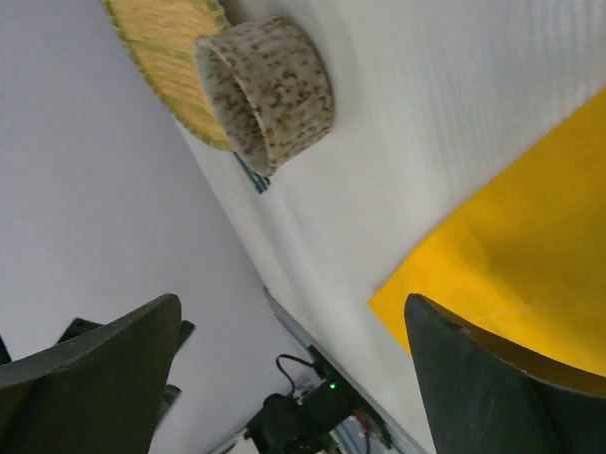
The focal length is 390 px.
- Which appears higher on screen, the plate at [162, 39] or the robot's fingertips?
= the plate at [162, 39]
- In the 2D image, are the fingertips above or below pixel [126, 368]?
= above
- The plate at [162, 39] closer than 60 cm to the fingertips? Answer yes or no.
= yes
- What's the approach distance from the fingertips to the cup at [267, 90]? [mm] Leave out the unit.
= 78
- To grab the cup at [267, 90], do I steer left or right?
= left
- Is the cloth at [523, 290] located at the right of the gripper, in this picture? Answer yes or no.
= yes
